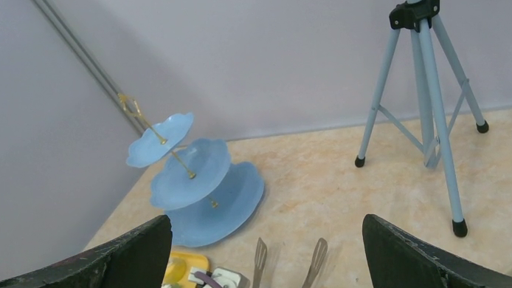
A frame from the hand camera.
Should you shift left or right to be lined up with the blue tripod?
right

Quick one: depth of the blue tripod? Measure in cm. Digits only.
39.2

